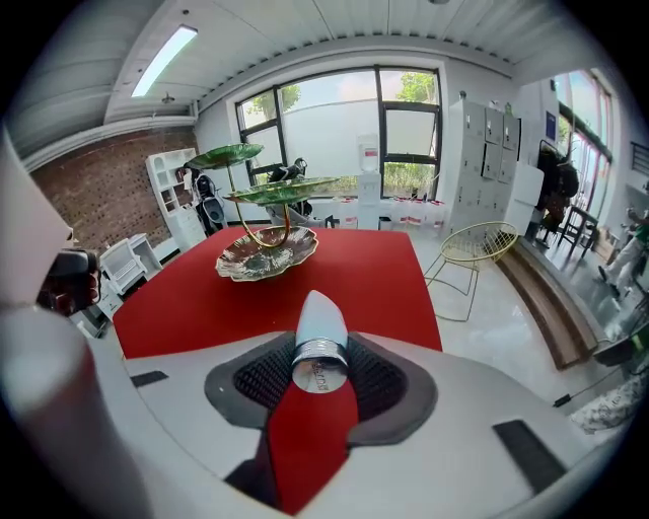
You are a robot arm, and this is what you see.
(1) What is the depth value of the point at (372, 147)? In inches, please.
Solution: 65.1 inches
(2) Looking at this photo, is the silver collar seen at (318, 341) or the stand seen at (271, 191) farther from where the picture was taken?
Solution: the stand
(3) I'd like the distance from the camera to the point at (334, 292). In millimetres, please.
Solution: 285 millimetres
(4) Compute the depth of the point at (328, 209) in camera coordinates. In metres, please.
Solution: 2.589 metres
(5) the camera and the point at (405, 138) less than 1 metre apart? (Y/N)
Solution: N
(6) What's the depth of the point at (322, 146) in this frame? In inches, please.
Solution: 92.2 inches
